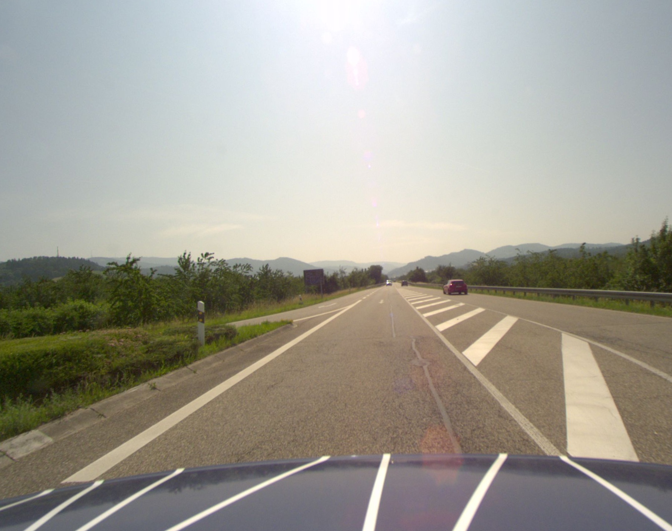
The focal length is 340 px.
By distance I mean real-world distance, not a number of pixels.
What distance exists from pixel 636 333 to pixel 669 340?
1.43 meters

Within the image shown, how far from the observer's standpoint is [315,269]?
40.7m

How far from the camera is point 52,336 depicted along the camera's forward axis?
81.0ft

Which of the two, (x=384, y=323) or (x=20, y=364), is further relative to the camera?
(x=384, y=323)

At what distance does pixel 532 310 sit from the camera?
16.5m

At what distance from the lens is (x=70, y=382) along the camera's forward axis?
5373 millimetres

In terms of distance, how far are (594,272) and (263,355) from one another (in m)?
27.5

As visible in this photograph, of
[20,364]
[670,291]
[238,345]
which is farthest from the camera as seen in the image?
[670,291]

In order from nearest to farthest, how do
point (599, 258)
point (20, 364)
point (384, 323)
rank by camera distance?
point (20, 364), point (384, 323), point (599, 258)

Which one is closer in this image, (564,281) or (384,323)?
(384,323)

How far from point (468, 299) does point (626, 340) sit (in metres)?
22.5

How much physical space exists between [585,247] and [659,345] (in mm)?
22034

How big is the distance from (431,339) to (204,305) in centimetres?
2435

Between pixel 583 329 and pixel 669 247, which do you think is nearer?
pixel 583 329

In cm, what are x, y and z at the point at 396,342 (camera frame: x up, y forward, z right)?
(-220, 965, 179)

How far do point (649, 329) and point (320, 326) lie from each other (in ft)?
36.0

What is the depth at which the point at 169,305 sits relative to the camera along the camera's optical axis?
22532 mm

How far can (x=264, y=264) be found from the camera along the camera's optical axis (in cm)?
6143

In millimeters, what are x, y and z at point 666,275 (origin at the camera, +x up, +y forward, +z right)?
(-447, 14976, 16649)

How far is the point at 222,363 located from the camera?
305 inches

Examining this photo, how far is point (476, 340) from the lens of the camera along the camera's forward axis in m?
8.99

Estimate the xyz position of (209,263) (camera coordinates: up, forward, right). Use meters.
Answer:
(0.16, 32.88, -10.89)

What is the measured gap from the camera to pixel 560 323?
36.5 feet
